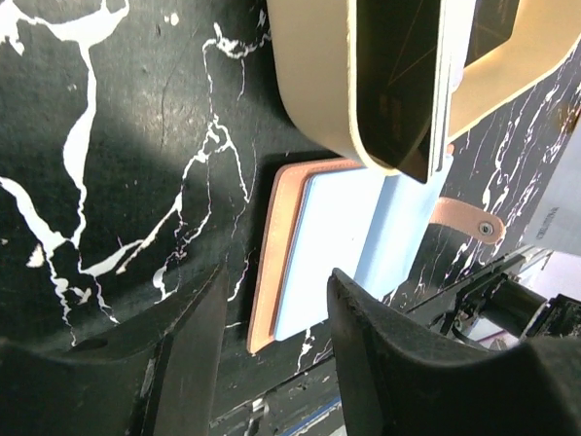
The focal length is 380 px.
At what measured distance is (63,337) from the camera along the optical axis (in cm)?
13.2

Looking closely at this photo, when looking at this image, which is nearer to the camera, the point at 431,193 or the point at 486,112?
the point at 486,112

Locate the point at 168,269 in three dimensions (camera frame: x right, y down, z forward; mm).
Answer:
(-48, 20, 150)

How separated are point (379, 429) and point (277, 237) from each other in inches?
4.31

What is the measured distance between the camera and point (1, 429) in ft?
0.11

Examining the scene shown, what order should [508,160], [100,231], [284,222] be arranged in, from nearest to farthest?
[100,231] → [284,222] → [508,160]

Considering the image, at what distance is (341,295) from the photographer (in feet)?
0.36

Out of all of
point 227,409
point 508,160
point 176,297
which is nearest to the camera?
point 176,297

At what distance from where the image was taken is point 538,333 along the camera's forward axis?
1.499ft

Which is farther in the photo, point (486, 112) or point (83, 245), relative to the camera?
point (486, 112)

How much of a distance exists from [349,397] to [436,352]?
0.134 feet

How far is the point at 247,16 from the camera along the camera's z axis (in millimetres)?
125

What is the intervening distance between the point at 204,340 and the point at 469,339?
0.50 m

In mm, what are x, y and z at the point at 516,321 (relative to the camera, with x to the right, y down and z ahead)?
(279, 128, 473)

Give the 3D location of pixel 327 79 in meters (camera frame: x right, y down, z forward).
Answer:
(0.011, -0.041, 0.112)

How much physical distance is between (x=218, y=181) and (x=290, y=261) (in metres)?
0.06

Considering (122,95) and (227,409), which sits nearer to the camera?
(122,95)

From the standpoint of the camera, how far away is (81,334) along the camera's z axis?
0.447 feet

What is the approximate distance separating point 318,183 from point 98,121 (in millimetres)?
91

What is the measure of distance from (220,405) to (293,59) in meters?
0.19

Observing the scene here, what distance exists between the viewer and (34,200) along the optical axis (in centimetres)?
10.7

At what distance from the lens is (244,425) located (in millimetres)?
255

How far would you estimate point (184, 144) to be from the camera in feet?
0.43
